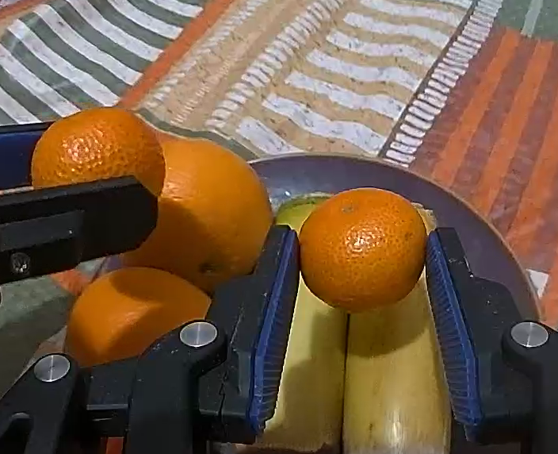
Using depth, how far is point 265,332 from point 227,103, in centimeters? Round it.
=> Estimated: 21 cm.
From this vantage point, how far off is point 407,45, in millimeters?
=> That's 286 mm.
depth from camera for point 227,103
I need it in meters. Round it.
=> Its depth is about 0.27 m.
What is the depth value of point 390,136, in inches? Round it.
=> Roughly 10 in.
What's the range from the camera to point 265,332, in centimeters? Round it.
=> Approximately 9 cm.
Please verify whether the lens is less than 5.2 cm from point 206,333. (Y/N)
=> N
